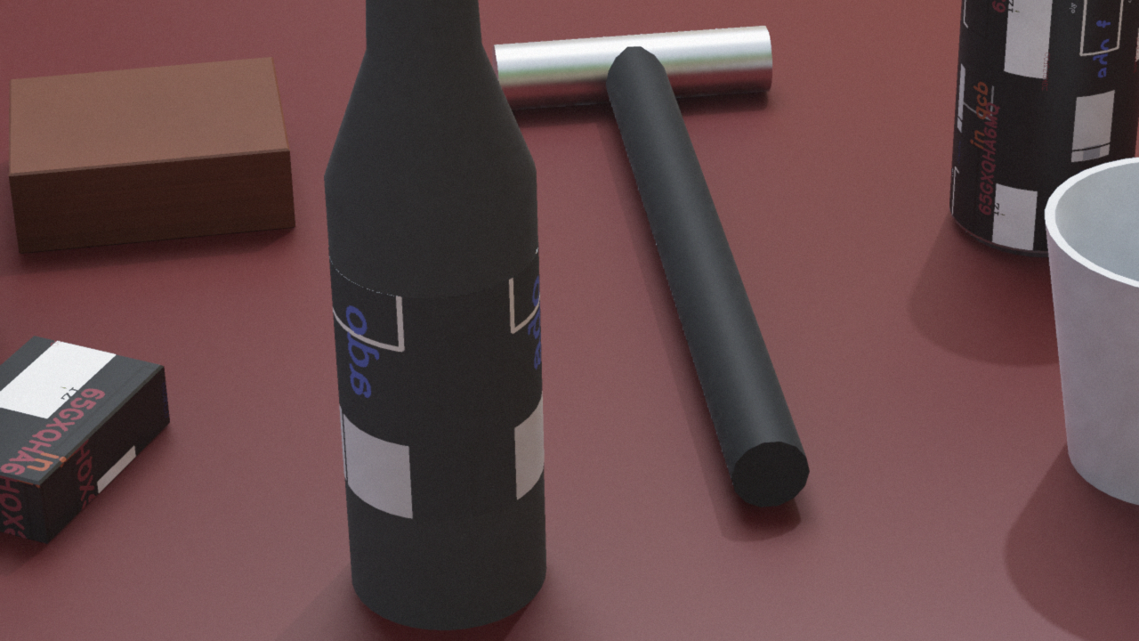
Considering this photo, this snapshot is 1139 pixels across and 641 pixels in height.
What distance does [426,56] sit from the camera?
76.0 centimetres

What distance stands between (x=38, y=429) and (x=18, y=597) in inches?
2.43

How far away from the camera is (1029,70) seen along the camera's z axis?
986 mm

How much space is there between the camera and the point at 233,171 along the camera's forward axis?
40.85 inches

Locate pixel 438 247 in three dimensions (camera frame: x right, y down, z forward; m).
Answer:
(-0.036, -0.020, 0.774)

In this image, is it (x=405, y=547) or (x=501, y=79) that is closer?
(x=405, y=547)

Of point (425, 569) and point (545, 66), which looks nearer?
point (425, 569)

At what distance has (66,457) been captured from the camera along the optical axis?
88.3 cm

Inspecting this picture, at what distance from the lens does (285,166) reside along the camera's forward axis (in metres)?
1.040

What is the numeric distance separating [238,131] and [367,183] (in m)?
0.286

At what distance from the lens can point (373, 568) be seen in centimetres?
84.1

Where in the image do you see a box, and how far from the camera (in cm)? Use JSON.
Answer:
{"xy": [69, 429], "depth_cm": 89.5}

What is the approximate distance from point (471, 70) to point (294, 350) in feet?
0.775

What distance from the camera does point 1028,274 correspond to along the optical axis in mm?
1016

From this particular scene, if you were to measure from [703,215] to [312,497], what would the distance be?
0.191 metres

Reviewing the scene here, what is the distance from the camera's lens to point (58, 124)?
1.057 m

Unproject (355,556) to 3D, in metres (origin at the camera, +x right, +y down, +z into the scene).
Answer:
(-0.064, 0.071, 0.849)

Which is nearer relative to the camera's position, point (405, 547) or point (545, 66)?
point (405, 547)
